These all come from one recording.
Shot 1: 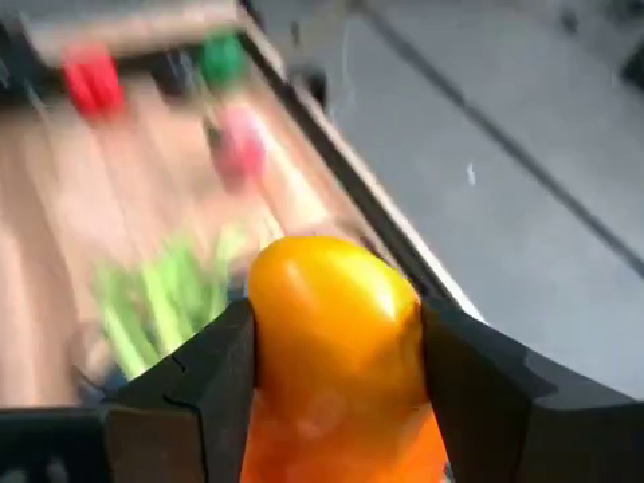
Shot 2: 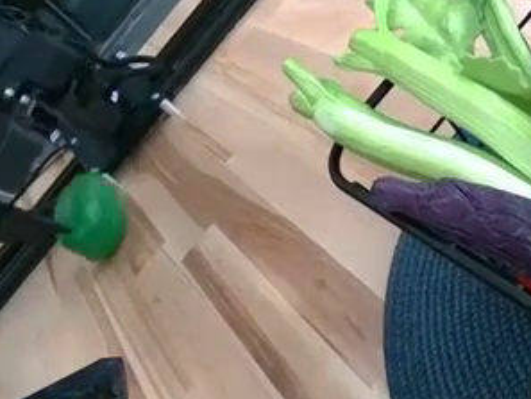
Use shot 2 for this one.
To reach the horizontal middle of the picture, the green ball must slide right.
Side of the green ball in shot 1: left.
